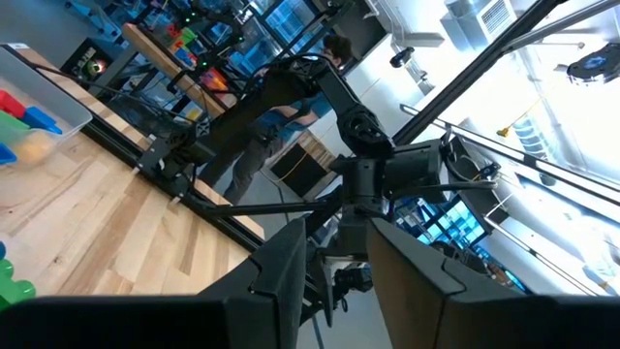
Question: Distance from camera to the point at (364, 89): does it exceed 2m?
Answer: Yes

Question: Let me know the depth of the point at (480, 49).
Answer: 2.78m

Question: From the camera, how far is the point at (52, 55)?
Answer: 2.49m

